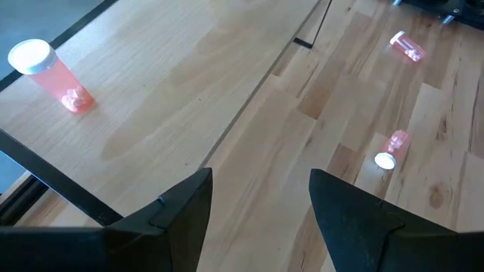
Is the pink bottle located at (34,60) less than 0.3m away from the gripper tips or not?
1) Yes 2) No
1)
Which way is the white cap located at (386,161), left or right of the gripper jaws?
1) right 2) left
1)
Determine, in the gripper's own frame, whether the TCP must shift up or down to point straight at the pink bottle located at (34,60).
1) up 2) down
1)
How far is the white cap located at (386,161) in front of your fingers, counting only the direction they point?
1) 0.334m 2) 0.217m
2)
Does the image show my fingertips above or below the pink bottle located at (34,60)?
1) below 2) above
1)
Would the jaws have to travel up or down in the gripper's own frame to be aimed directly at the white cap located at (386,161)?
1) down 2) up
1)
